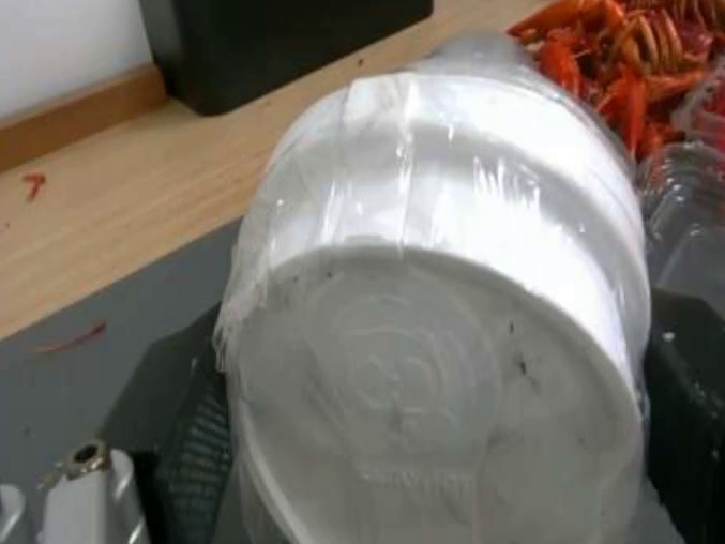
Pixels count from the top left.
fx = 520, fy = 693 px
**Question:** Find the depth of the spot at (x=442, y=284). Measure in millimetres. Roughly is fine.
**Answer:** 82

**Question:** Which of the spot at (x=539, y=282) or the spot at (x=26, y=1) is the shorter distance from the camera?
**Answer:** spot at (x=539, y=282)

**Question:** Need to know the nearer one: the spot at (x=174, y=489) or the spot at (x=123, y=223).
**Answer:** spot at (x=174, y=489)

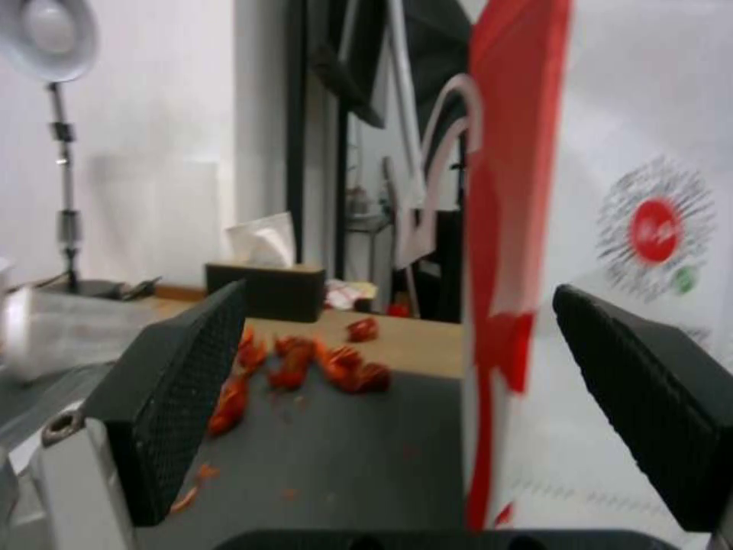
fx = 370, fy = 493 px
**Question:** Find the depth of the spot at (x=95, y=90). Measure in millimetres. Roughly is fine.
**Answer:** 850

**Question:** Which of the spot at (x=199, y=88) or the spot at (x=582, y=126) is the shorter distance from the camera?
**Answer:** spot at (x=582, y=126)

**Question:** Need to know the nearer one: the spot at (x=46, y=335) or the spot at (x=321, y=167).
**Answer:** spot at (x=46, y=335)

